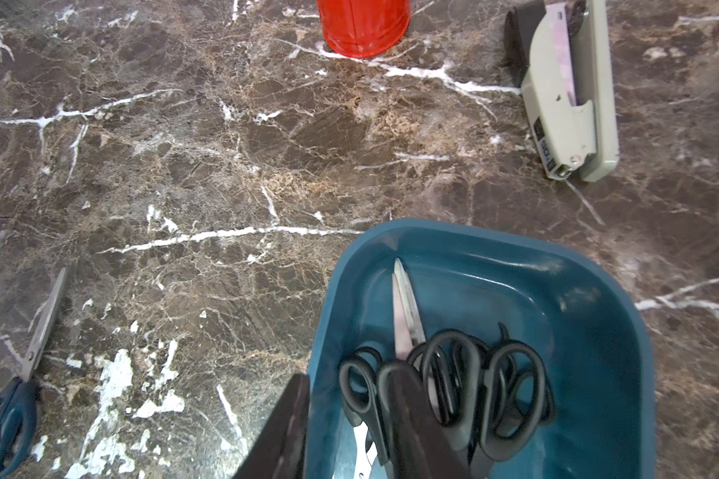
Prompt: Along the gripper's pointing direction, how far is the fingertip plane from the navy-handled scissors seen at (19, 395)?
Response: approx. 9.8 cm

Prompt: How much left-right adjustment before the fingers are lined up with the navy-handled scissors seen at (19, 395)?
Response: 29.6 cm left

